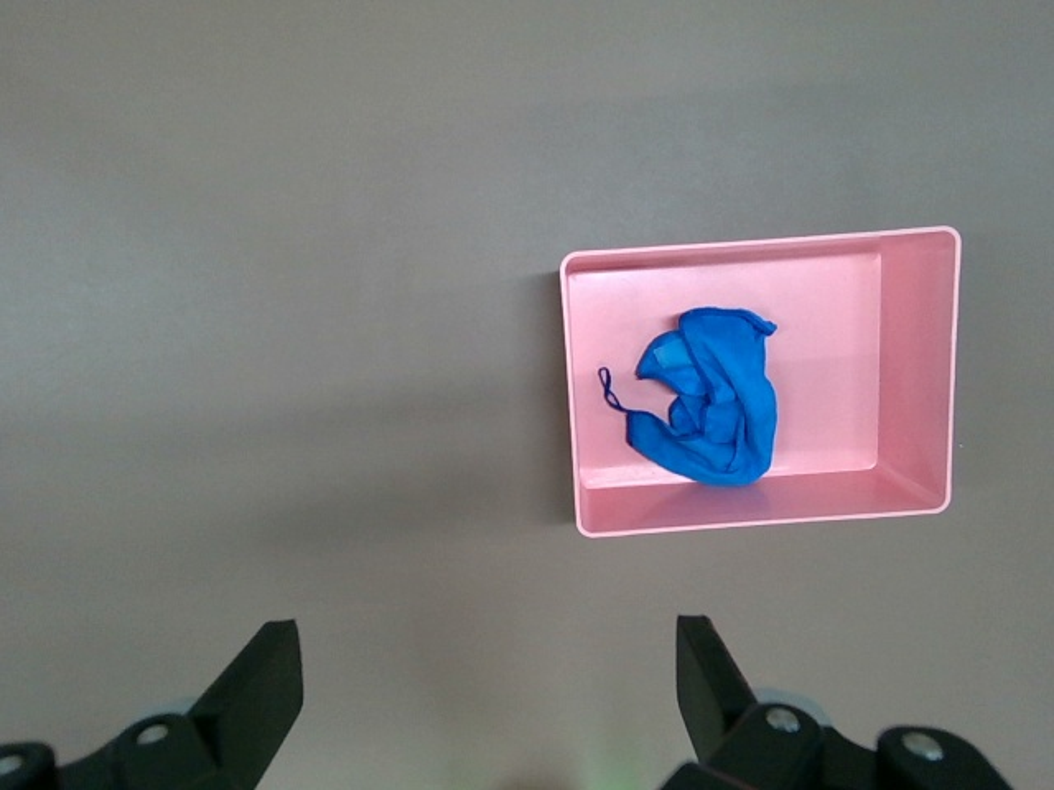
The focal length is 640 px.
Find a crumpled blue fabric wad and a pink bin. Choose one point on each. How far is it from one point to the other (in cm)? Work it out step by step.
Crumpled blue fabric wad: at (713, 399), depth ≈ 60.3 cm
Pink bin: at (898, 381), depth ≈ 59.5 cm
Difference in the image plane ≈ 17.3 cm
Depth difference = 60.3 - 59.5 = 0.8 cm
Distance = sqrt(difference in the image plane^2 + depth difference^2) = sqrt(17.3^2 + 0.8^2) = 17.3 cm
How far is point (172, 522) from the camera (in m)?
0.661
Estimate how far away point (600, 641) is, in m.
0.678
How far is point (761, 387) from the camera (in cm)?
58.9
